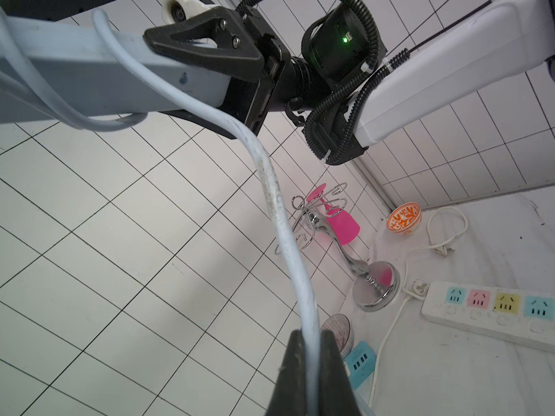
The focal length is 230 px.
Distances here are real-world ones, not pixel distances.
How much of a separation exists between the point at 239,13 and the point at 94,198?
18.52 inches

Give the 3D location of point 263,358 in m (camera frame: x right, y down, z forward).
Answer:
(-0.031, 0.355, 0.596)

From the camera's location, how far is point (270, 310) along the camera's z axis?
625mm

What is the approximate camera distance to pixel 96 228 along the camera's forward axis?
510mm

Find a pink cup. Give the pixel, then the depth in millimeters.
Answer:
(341, 225), 643 millimeters

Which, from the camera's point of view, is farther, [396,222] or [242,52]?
[396,222]

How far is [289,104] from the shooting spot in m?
0.262

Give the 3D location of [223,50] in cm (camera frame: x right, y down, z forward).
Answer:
(-4.0, -11.4, 18.9)

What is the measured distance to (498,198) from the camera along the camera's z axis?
1.651 feet

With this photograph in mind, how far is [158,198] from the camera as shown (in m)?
0.564

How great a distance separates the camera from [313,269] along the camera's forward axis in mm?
701

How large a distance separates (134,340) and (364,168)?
0.780 meters

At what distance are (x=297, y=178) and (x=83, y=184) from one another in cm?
49.2

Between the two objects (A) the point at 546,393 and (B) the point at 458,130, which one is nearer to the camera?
(A) the point at 546,393

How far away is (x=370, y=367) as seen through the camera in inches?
18.57

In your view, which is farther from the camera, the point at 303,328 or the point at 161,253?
the point at 161,253

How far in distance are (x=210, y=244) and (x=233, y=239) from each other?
0.056 m

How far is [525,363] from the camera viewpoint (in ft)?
0.962
